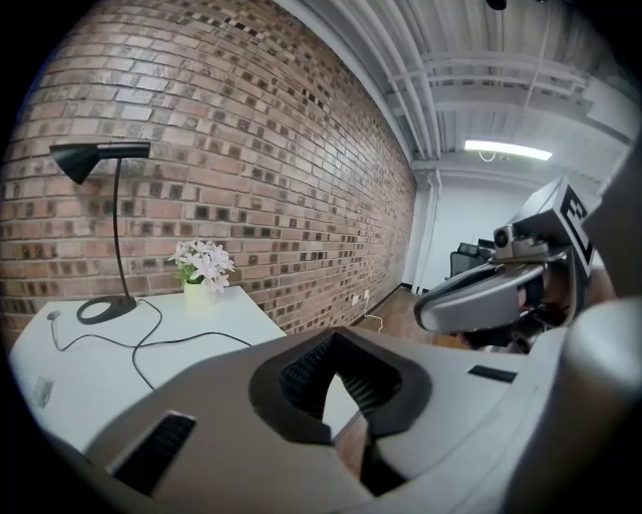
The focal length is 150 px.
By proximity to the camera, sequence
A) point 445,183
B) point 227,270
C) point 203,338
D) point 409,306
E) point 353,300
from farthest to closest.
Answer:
point 445,183 → point 409,306 → point 353,300 → point 227,270 → point 203,338

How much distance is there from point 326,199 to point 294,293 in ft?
1.923

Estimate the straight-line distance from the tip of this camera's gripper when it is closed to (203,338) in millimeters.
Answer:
373

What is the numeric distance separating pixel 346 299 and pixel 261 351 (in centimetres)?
132.2

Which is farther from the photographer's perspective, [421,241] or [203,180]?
[421,241]

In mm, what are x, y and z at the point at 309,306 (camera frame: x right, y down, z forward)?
(-153, 358, 952)

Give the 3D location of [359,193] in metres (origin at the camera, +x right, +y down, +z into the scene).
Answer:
(0.212, -0.470, 1.158)

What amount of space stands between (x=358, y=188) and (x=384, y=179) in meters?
0.582

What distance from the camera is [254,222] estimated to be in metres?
0.582

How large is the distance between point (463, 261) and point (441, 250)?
0.864 metres

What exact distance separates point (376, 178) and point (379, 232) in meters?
0.572

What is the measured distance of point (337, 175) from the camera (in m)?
0.914

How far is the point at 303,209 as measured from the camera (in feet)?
2.514

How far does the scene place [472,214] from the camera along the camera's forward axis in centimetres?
218.0

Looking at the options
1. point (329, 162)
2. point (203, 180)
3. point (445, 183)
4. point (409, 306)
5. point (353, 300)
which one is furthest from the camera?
point (445, 183)

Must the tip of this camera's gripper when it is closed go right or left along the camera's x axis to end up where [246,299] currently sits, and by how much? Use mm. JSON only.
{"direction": "left", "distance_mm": 312}

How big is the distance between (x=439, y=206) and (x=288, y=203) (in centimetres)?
300.9

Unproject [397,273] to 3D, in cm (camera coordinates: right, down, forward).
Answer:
(120.4, 40.2, 268.6)

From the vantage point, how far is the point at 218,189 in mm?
442

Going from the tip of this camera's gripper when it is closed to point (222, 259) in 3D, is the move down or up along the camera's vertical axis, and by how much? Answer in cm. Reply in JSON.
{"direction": "up", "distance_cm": 3.1}

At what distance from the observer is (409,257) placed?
9.774 feet

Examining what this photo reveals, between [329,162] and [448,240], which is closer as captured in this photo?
[329,162]

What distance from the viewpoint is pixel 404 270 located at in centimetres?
304.4

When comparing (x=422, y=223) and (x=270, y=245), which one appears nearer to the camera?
(x=270, y=245)

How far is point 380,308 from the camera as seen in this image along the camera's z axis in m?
2.067

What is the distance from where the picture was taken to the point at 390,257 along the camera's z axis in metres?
2.112

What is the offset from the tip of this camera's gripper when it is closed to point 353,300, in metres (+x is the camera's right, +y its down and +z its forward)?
(0.195, 0.425, 1.331)
